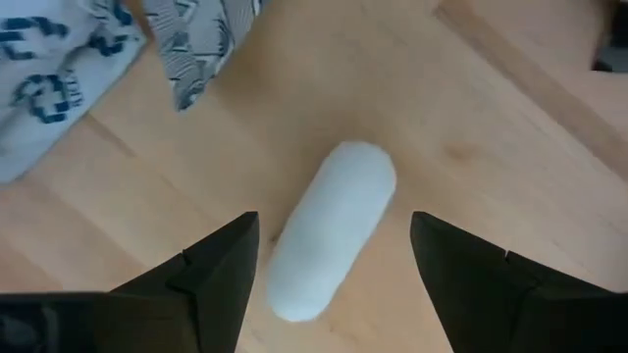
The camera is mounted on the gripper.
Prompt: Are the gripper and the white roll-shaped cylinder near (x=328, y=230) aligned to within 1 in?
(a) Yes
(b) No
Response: a

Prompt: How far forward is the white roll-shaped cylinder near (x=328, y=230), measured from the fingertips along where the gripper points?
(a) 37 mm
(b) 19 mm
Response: b

